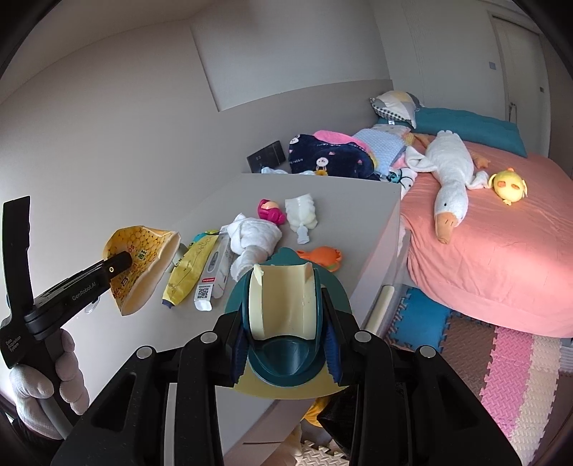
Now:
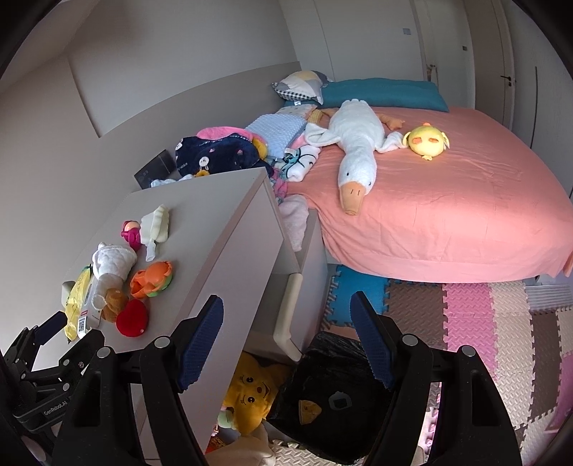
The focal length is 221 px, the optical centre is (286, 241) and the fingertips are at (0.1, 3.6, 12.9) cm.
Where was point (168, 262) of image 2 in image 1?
[336, 249]
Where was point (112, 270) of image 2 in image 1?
[263, 244]
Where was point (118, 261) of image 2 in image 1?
[269, 236]
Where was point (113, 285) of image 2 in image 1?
[262, 258]
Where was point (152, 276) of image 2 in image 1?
[320, 258]
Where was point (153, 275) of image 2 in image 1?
[321, 257]
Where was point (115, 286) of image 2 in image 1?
[262, 260]
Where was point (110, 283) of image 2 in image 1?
[260, 255]
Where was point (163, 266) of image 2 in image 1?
[333, 252]
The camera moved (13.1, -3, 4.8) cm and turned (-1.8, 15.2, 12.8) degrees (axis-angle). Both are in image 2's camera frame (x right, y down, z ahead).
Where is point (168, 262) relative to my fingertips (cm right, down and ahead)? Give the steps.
In image 1: (336, 249)
Lens distortion: too large to triangulate
Depth ≈ 23.7 cm
Right of the camera ≈ -14.2 cm
Down from the camera ≈ 2.6 cm
Offset = (right, down, depth) − fingertips = (-14.2, 2.6, 23.7) − (0.1, 3.6, 12.9) = (-14.3, -1.0, 10.8) cm
Is that point where the fingertips would close? no
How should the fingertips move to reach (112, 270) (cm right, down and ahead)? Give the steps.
In image 1: (263, 244)
Lens distortion: too large to triangulate
Depth ≈ 23.0 cm
Right of the camera ≈ -23.7 cm
Down from the camera ≈ 4.0 cm
Offset = (right, down, depth) − fingertips = (-23.7, 4.0, 23.0) − (0.1, 3.6, 12.9) = (-23.8, 0.4, 10.1) cm
Is that point where the fingertips would close? no
